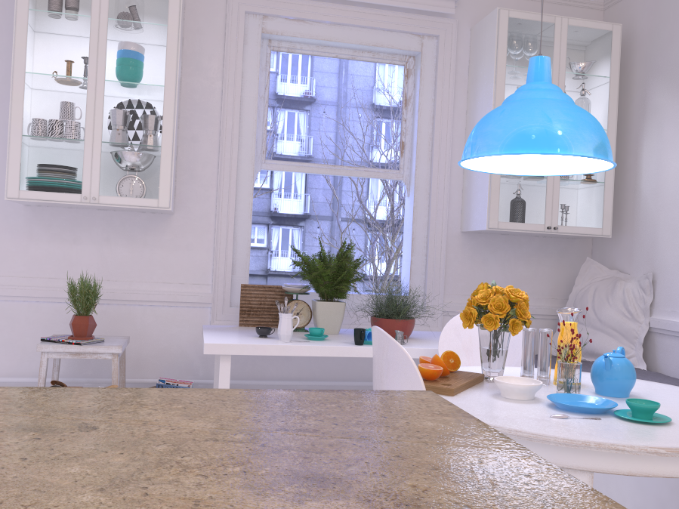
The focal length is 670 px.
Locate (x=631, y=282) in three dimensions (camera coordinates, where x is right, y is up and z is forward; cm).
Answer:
(176, -17, 404)

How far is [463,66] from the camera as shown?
4306 mm

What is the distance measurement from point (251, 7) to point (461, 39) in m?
1.35

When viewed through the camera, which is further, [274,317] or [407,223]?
[407,223]

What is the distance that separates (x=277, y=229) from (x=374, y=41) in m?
3.49

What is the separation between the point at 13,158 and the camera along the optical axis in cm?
338

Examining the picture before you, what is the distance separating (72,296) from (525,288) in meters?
2.77

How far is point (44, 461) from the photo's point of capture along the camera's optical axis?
0.59m

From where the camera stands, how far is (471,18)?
4318 mm

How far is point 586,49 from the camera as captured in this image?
4.05 metres

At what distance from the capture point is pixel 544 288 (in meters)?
4.44

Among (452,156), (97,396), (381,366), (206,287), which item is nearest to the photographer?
(97,396)

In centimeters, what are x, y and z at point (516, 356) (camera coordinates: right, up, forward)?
(76, -44, 288)

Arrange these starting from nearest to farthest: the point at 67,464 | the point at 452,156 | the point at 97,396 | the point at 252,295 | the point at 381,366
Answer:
the point at 67,464
the point at 97,396
the point at 381,366
the point at 252,295
the point at 452,156

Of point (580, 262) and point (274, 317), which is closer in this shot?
point (274, 317)

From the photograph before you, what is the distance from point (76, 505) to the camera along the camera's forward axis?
1.62ft

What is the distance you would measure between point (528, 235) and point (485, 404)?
8.73ft

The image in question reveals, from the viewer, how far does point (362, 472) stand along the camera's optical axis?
0.60 meters

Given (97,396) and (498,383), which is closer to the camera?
(97,396)

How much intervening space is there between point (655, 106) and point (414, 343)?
2.08 m

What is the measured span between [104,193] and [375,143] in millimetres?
1741

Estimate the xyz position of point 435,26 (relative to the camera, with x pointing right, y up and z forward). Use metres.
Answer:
(0.61, 1.45, 4.26)

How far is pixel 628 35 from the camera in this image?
4.25 m
